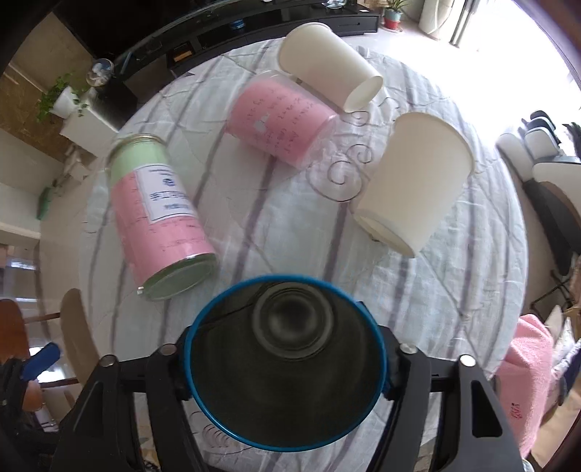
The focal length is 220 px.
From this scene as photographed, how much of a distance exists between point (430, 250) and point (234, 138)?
0.21 metres

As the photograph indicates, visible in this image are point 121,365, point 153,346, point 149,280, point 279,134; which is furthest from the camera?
point 153,346

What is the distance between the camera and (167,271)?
0.416 ft

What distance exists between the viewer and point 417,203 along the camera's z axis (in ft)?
0.39

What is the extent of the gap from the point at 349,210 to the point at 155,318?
200 mm

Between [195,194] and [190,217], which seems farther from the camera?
[195,194]

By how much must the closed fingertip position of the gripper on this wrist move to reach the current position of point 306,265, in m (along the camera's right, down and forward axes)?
(0.014, -0.024, 0.043)

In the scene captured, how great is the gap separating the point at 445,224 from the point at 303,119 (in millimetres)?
148

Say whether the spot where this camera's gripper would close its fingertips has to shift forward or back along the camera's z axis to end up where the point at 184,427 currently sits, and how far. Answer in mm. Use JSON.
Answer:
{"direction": "back", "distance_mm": 88}

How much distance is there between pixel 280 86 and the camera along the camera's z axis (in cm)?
13.5

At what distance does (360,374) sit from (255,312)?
7.3 cm

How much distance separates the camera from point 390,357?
7.3 cm

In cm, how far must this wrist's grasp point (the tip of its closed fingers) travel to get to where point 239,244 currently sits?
7.6

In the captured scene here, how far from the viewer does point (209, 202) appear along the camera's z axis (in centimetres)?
19.0

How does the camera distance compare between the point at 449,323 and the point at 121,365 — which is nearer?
the point at 121,365

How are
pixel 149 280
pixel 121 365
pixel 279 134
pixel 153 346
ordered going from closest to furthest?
pixel 121 365, pixel 149 280, pixel 279 134, pixel 153 346

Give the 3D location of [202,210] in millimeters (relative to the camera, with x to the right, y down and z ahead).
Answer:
(-75, -34, 189)

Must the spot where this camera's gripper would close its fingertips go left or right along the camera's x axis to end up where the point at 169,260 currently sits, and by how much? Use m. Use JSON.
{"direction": "left", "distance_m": 0.073}

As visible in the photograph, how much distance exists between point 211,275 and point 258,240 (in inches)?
1.91

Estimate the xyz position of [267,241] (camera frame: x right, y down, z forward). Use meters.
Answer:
(-0.015, -0.006, 0.178)

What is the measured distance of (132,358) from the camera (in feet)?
0.57

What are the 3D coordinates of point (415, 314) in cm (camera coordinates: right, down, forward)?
(10.6, 5.3, 15.5)

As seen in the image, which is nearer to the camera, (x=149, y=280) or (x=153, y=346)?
(x=149, y=280)

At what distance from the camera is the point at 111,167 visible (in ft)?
0.46

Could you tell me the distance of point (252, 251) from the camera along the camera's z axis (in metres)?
0.18

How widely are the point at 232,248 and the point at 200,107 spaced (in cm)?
17.6

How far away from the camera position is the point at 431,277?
15.7cm
